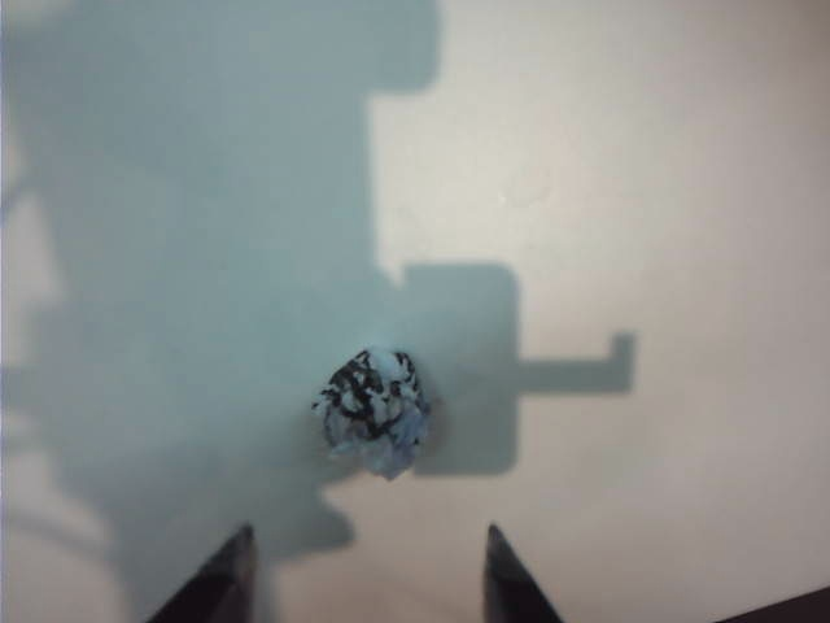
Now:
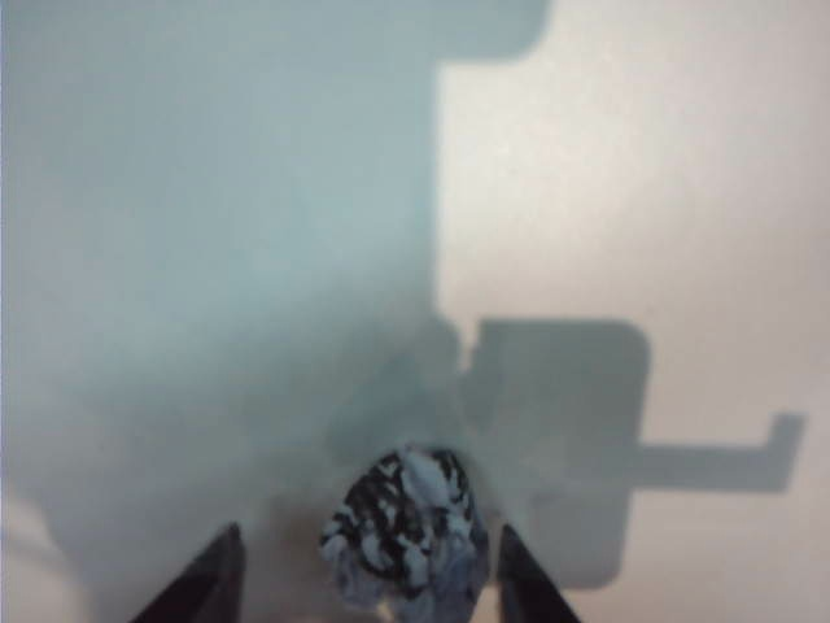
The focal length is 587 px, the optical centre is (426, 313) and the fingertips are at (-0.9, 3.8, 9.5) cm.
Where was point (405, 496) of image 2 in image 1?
[371, 369]
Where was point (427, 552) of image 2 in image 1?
[385, 400]
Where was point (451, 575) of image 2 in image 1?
[405, 430]
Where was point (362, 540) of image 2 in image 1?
[342, 397]
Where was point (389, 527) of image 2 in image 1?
[360, 385]
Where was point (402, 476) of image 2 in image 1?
[369, 360]
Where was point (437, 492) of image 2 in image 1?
[394, 372]
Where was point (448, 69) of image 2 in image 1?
[374, 98]
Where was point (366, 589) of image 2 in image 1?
[344, 434]
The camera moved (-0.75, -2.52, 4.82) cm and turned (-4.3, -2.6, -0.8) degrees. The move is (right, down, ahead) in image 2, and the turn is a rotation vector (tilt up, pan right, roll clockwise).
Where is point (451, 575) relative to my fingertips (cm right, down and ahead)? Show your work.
In image 1: (405, 430)
Lens distortion: small
With the camera's turn undone = (405, 430) rotated by (4.3, 2.6, 0.8) degrees = (430, 385)
Disparity in y = 385 - 575 = -190 px
Pixels from centre = 385 - 313 = 72 px
Depth = (focal length * move down - pixels from centre * move ahead) / disparity = (587 * (-2.52) - 72 * 4.82) / (-190) = (-1479.24 - 347.04) / (-190) = -1826.28 / (-190) = 9.6 cm
Right of the camera = (x - centre x) * depth / focal length = (451 - 426) * 9.6 / 587 = 0.4 cm
Down from the camera = (y - centre y) * depth / focal length = (575 - 313) * 9.6 / 587 = 4.3 cm
Offset = (right, down, depth) - fingertips = (0.4, 4.3, 9.6) - (-0.9, 3.8, 9.5) = (1.3, 0.5, 0.1) cm
Between the fingers? yes
